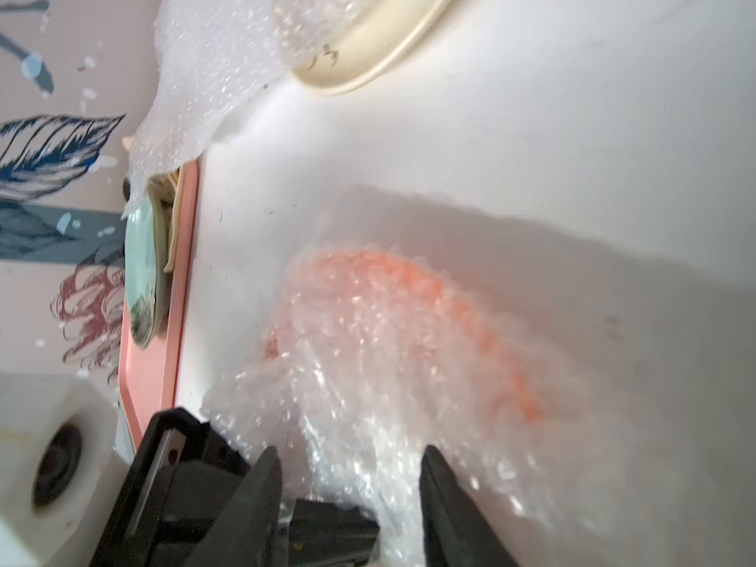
1. In which lateral direction, left or right, does the cream round plate @ x=391, y=26 sit relative to the gripper?
Right.
2. In which lateral direction, left or right, does the bubble wrap @ x=248, y=39 sit relative to the gripper?
Left.
3. The bubble wrap @ x=248, y=39: does the gripper go up or down in its camera picture to point straight at it?
Up.
4. Homework: given the wrist camera view, must the robot's hand move up or down to point directly at the cream round plate @ x=391, y=26?
Up.
5. How far ahead of your fingertips is the bubble wrap @ x=248, y=39, counting only the way the gripper faces? Round it.
7in.
